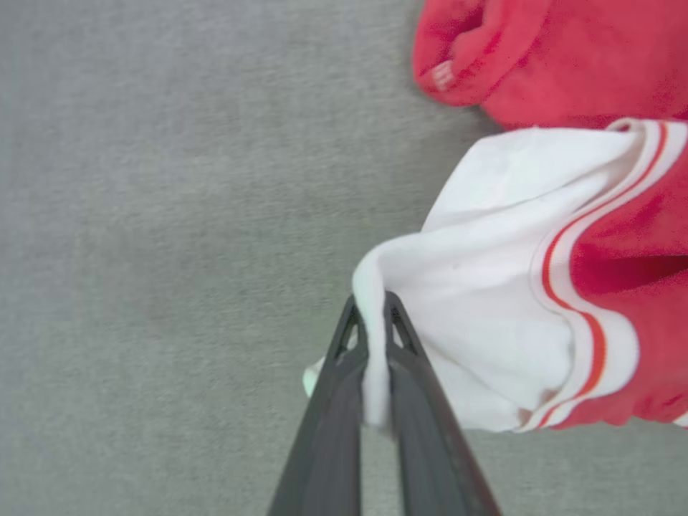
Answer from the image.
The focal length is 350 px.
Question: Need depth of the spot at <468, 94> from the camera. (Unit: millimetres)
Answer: around 133 millimetres

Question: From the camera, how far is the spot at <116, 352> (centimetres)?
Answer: around 17.8 centimetres

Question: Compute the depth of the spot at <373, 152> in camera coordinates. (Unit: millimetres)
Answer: around 152 millimetres

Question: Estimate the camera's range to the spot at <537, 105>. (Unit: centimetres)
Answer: around 13.1 centimetres

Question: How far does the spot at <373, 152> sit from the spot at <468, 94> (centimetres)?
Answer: around 4.5 centimetres

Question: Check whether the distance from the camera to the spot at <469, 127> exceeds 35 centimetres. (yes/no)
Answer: no

